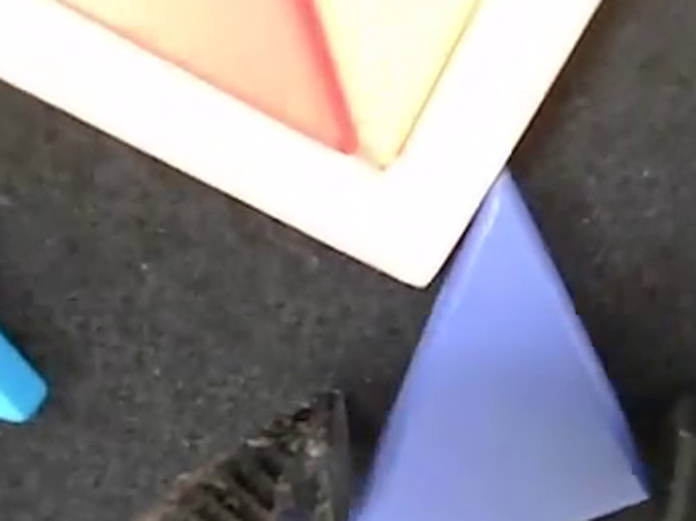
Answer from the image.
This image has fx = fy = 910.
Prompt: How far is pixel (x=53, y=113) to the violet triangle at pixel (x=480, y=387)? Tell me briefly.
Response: Measured point to point, pixel (x=53, y=113) and the violet triangle at pixel (x=480, y=387) are 5.8 cm apart.

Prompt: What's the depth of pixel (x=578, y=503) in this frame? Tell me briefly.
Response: Pixel (x=578, y=503) is at a depth of 11.1 cm.

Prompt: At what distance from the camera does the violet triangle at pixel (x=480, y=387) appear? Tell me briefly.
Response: The distance from the camera to the violet triangle at pixel (x=480, y=387) is 10.7 cm.

